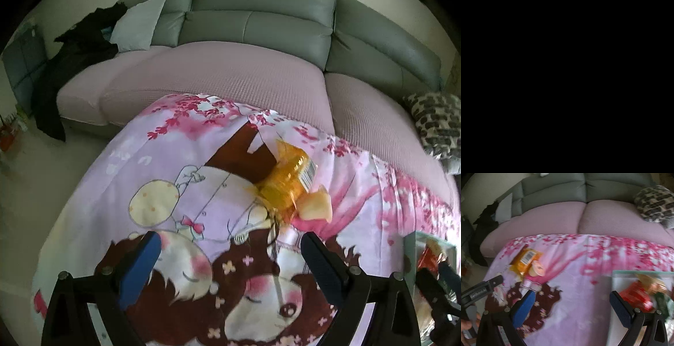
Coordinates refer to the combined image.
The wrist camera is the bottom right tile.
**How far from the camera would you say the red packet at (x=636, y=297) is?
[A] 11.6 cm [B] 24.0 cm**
[A] 11.6 cm

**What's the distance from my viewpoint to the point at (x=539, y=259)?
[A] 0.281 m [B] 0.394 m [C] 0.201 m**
[A] 0.281 m

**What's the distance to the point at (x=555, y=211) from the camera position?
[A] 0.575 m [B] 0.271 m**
[A] 0.575 m

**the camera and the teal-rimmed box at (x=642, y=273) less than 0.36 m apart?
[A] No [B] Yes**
[B] Yes

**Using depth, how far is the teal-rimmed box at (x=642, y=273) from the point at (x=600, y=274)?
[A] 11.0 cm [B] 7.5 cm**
[A] 11.0 cm

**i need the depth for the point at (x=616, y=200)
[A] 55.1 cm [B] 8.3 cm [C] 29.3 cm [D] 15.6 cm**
[A] 55.1 cm

